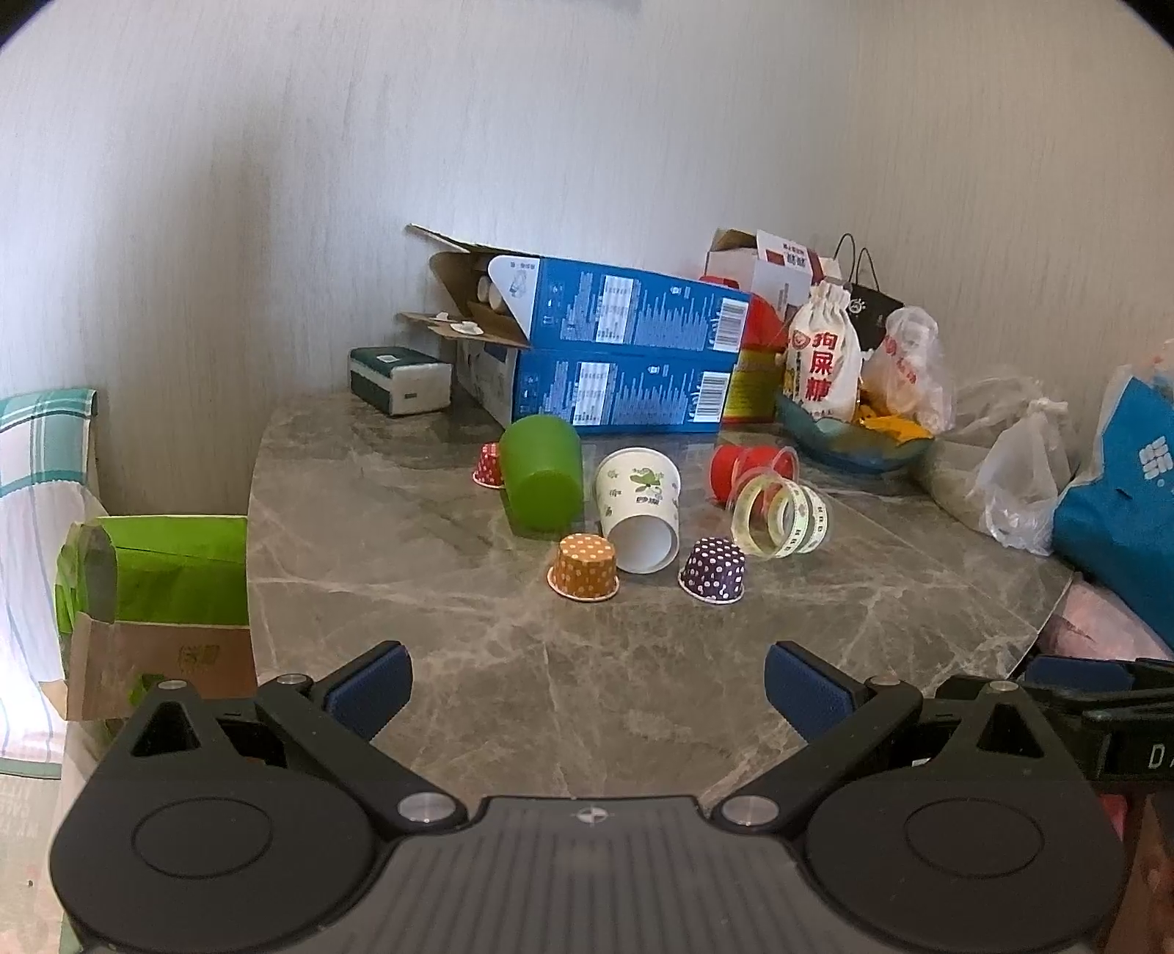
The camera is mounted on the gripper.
Taking the green-topped carton at pixel column 161, row 588 as the fixed target, in which direction, right or left, must the green cup at pixel column 541, row 478 travel within the frame? Return JSON.

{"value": "left"}

The small red dotted cup at pixel column 488, row 464 is where the green-topped carton at pixel column 161, row 588 needs to go. Does it have to move closer to the camera or farther from the camera? Return JSON.

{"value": "farther"}

Which way must the purple dotted cup at pixel column 714, row 571 move to reach the small red dotted cup at pixel column 488, row 464, left or right? Return JSON.

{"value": "left"}

Which way must the orange dotted cup at pixel column 585, row 567 move to reach the green-topped carton at pixel column 161, row 588, left or right? Return JSON.

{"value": "left"}

Is the measured width of the purple dotted cup at pixel column 714, row 571 above 2.1 centimetres? Return JSON.

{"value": true}

Is the measured width of the orange dotted cup at pixel column 585, row 567 below 3 centimetres? Return JSON.

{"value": false}

